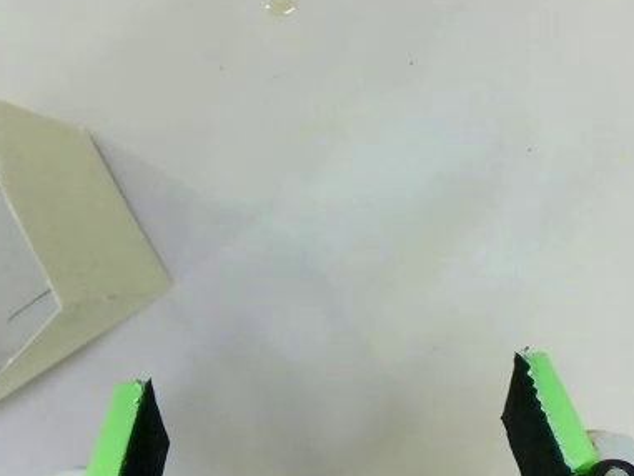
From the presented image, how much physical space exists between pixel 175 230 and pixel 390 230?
0.090m

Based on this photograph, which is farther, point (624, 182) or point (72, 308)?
point (624, 182)

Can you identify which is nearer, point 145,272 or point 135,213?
point 145,272

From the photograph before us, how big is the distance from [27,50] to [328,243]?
17.7cm

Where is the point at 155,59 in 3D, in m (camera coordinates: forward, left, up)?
(0.256, 0.072, 0.080)

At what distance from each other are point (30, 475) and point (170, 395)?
0.295 feet

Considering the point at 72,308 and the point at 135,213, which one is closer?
the point at 72,308

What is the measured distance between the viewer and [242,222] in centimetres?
24.8

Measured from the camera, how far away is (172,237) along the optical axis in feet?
0.824

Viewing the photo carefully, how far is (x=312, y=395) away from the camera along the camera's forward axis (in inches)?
9.47

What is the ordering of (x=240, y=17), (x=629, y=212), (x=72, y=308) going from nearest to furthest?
(x=72, y=308), (x=629, y=212), (x=240, y=17)

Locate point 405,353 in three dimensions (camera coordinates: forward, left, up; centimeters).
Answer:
(23.7, -3.5, -4.6)

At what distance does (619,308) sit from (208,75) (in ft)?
0.657

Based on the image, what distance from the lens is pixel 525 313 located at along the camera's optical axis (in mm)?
232

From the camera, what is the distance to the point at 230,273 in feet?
0.811

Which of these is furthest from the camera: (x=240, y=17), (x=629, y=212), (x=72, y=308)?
(x=240, y=17)

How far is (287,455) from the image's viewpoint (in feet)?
0.789

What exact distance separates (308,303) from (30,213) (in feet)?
0.384

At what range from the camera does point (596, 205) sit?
0.755 ft

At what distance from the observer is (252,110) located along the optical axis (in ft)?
0.818

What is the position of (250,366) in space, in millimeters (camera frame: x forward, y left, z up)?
(244, 27, -53)

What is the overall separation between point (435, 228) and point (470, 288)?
0.091 feet

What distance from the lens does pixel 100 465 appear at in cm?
10.6
